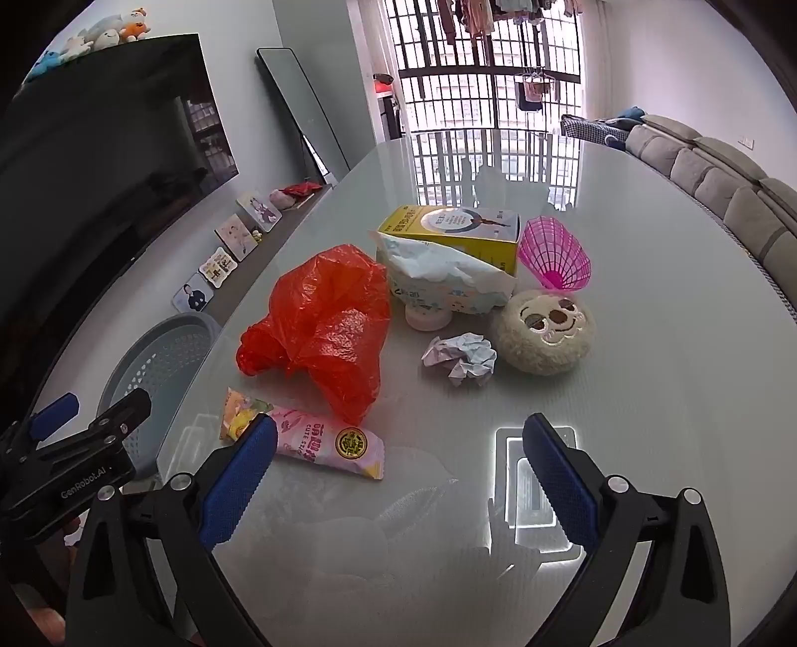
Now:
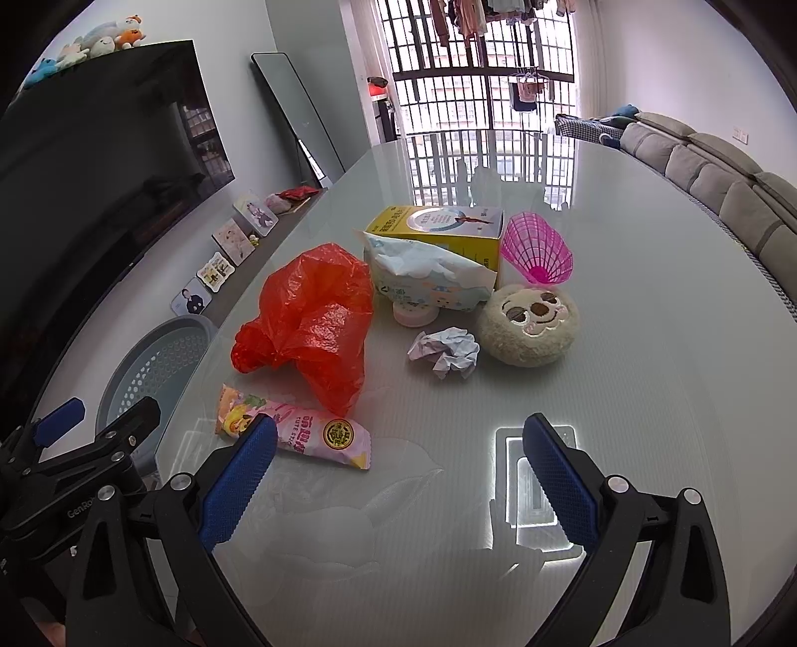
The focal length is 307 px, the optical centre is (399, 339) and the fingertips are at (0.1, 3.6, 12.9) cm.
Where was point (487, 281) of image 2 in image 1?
[505, 286]
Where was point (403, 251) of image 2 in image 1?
[418, 253]
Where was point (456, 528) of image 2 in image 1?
[469, 538]
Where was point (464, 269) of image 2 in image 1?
[483, 274]
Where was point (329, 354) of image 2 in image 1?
[347, 363]
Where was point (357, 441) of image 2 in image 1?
[371, 450]
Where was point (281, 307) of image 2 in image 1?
[295, 312]
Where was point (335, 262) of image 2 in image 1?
[353, 265]
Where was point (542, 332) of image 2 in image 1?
[560, 340]
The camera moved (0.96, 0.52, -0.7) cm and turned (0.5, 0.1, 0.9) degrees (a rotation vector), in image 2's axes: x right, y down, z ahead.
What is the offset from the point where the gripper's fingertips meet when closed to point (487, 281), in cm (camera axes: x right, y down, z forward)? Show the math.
Match in image 1: (505, 286)
Lens distortion: too large to triangulate
Depth by eye: about 20.1 cm
Right of the camera: about 6.0 cm
Down from the camera: about -4.0 cm
Offset = (right, down, depth) - fingertips = (6.0, -4.0, 20.1) - (0.1, 3.6, 12.9) = (5.9, -7.6, 7.2) cm
Between the fingers? no
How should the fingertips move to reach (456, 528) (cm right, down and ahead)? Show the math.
Match in image 1: (469, 538)
Lens distortion: too large to triangulate
Depth by eye: about 14.9 cm
Right of the camera: about 3.2 cm
Down from the camera: about 10.8 cm
Offset = (right, down, depth) - fingertips = (3.2, 10.8, 14.9) - (0.1, 3.6, 12.9) = (3.1, 7.2, 2.0) cm
Between the fingers? no
